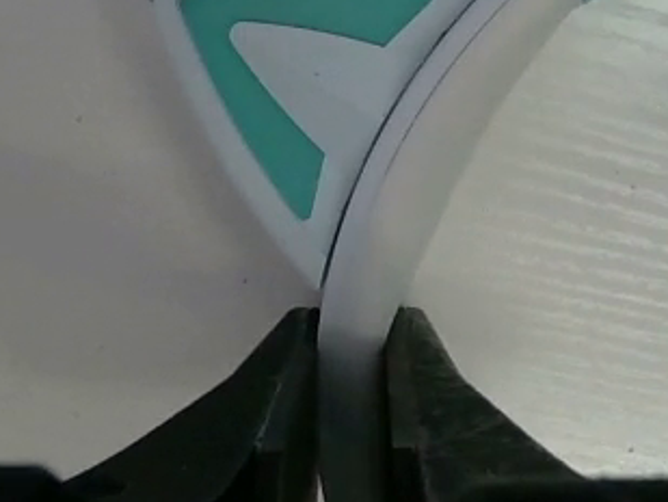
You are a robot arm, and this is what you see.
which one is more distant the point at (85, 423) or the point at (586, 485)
the point at (85, 423)
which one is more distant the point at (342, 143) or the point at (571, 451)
the point at (571, 451)
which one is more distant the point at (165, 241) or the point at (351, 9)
the point at (165, 241)
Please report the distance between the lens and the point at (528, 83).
14.1 centimetres
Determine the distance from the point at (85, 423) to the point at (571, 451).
9.1 centimetres
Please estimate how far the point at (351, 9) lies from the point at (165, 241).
5.3 centimetres
